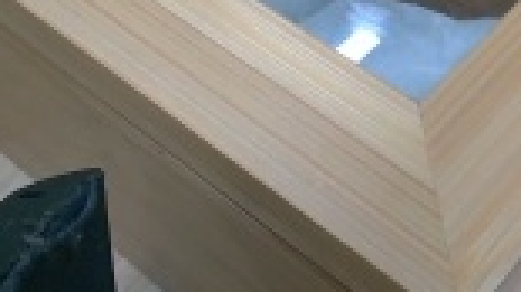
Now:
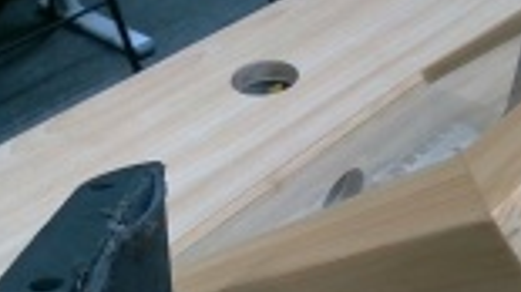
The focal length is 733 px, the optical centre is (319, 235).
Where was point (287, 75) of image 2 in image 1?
out of view
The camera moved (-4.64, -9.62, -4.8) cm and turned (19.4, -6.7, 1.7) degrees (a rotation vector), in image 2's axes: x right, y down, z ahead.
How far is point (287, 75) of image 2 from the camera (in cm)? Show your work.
Match in image 1: out of view, so can't triangulate
Estimated depth ≈ 53.6 cm
